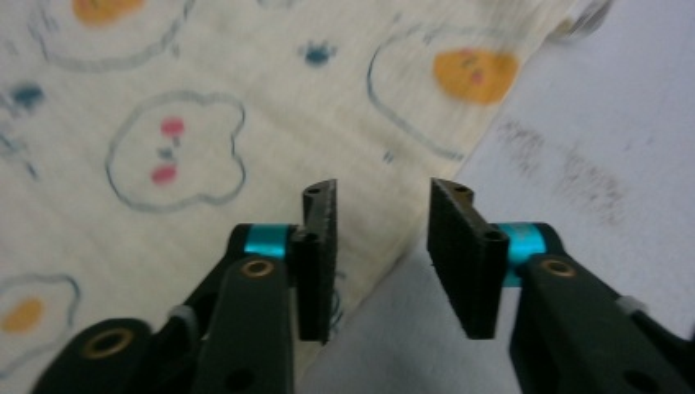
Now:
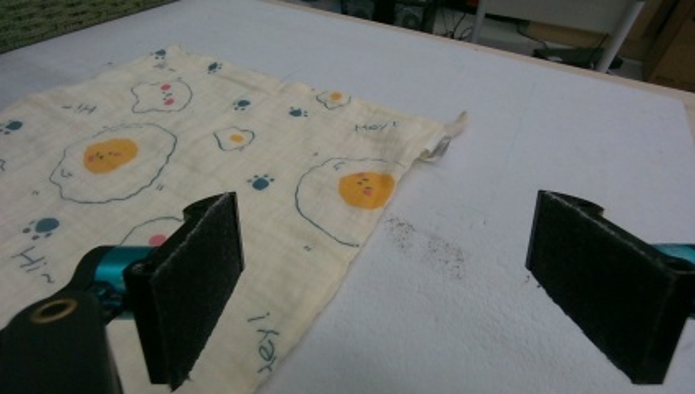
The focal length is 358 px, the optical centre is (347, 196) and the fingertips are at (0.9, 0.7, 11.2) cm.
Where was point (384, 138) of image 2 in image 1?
[498, 0]
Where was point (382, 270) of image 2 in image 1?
[496, 199]
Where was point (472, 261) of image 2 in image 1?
[633, 200]
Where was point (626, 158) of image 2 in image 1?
out of view
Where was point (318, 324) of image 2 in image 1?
[403, 269]
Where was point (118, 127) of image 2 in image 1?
out of view
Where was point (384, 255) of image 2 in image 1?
[498, 177]
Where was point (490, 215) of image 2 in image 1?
[660, 131]
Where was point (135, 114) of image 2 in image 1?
out of view
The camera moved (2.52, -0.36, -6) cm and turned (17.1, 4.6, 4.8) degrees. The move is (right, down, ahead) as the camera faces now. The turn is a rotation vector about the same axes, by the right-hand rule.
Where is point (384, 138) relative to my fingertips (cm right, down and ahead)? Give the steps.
In image 1: (498, 0)
Lens distortion: small
Without the rotation = (498, 0) rotated by (-17.1, -4.6, -4.8) degrees = (441, 117)
Shift in x = 441 − 384 = 57 px
Pixels from centre = 441 − 347 = 94 px
Depth = (focal length × move right − pixels from centre × move ahead) / shift = (358 × 2.52 − 94 × (-6)) / 57 = (902.16 − (-564)) / 57 = 1466.16 / 57 = 25.7 cm
Right of the camera = (x − centre x) × depth / focal length = (384 − 347) × 25.7 / 358 = 2.7 cm
Down from the camera = (y − centre y) × depth / focal length = (138 − 196) × 25.7 / 358 = -4.2 cm
Offset = (right, down, depth) − fingertips = (2.7, -4.2, 25.7) − (0.9, 0.7, 11.2) = (1.8, -4.9, 14.5) cm
Between the fingers? no
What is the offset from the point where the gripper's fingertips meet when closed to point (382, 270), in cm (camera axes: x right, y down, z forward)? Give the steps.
In image 1: (496, 199)
Lens distortion: small
Without the rotation = (496, 199) rotated by (-17.1, -4.6, -4.8) degrees = (473, 296)
Shift in x = 473 − 382 = 91 px
Pixels from centre = 473 − 347 = 126 px
Depth = (focal length × move right − pixels from centre × move ahead) / shift = (358 × 2.52 − 126 × (-6)) / 91 = (902.16 − (-756)) / 91 = 1658.16 / 91 = 18.2 cm
Right of the camera = (x − centre x) × depth / focal length = (382 − 347) × 18.2 / 358 = 1.8 cm
Down from the camera = (y − centre y) × depth / focal length = (270 − 196) × 18.2 / 358 = 3.8 cm
Offset = (right, down, depth) − fingertips = (1.8, 3.8, 18.2) − (0.9, 0.7, 11.2) = (0.9, 3.1, 7.0) cm
Between the fingers? no
